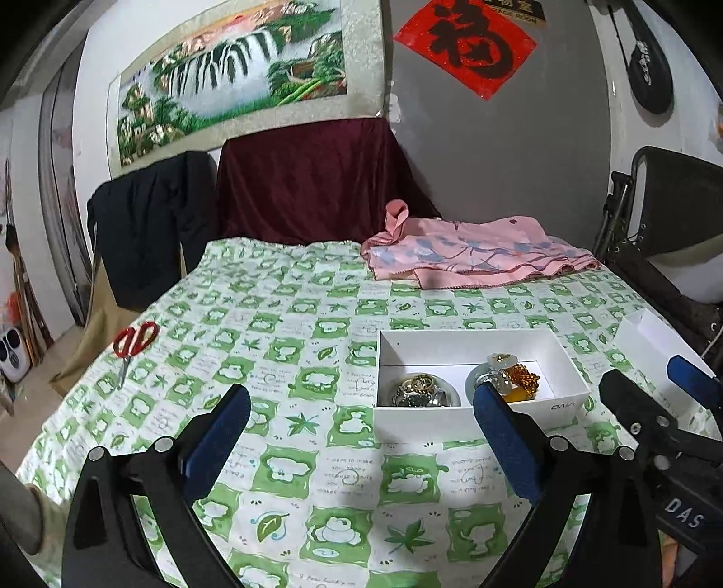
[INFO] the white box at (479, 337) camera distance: 25.4 centimetres
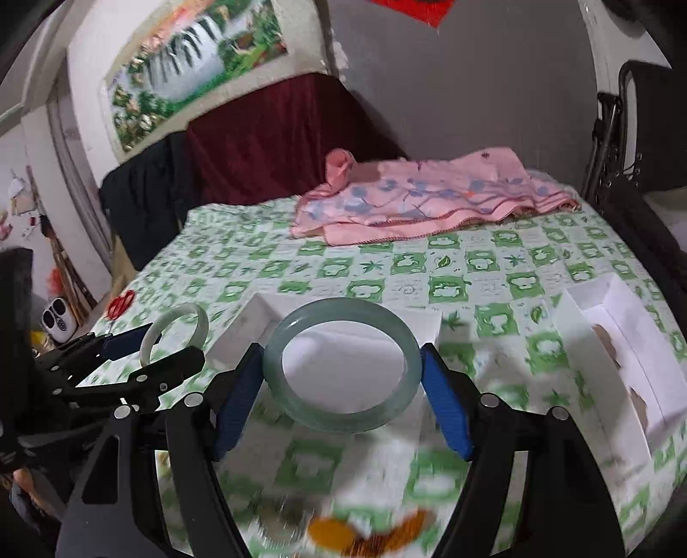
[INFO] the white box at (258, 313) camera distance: 26.5 centimetres
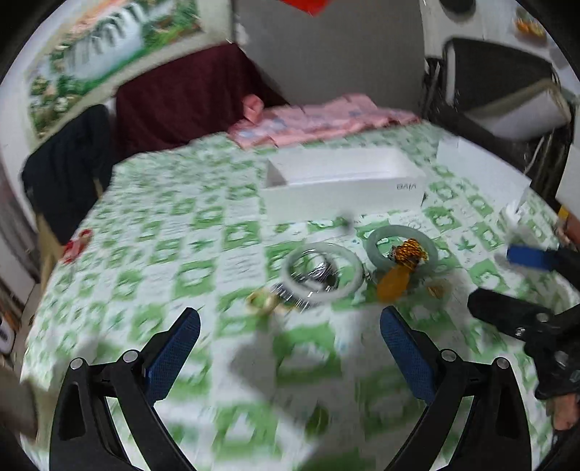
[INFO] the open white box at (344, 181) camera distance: 19.9 centimetres
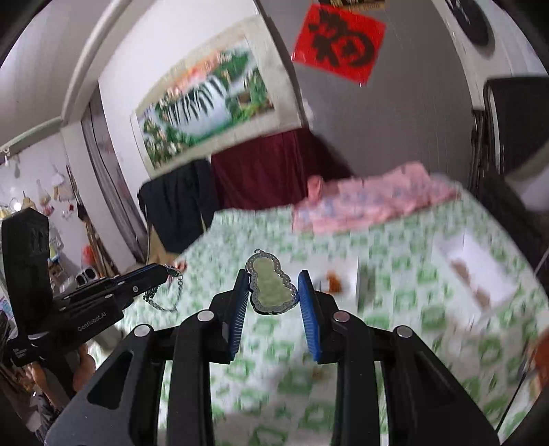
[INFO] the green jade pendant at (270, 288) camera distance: 12.5 centimetres
